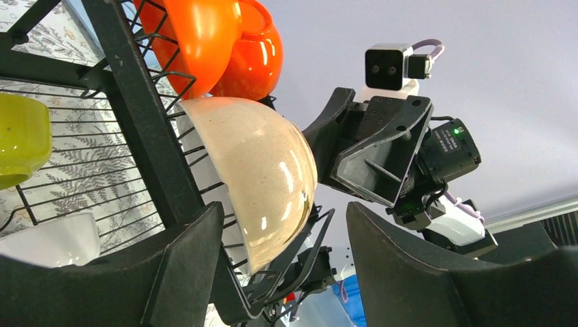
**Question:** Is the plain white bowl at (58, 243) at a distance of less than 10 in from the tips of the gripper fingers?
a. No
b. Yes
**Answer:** b. Yes

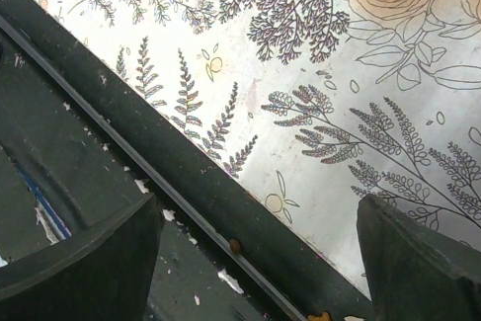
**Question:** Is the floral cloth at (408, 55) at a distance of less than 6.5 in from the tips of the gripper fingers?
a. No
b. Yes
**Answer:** b. Yes

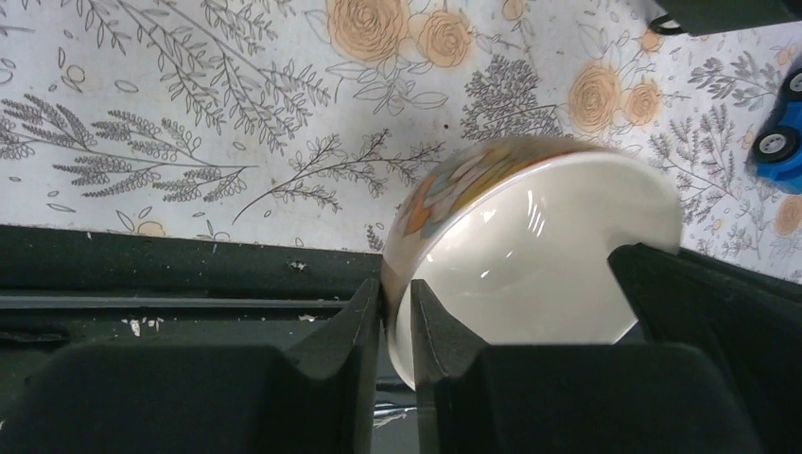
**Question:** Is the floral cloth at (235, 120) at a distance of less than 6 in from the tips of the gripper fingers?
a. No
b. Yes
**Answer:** b. Yes

